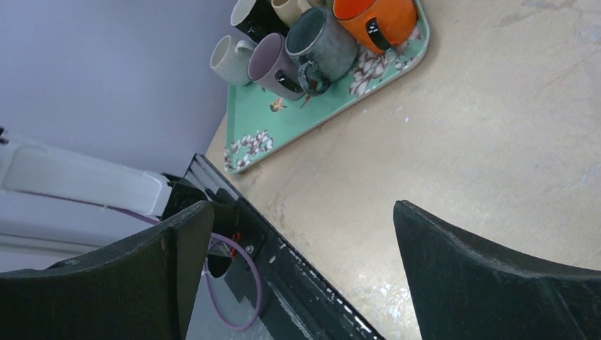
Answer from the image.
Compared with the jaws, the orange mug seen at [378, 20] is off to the right.
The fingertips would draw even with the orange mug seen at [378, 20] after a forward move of 30.5 centimetres.
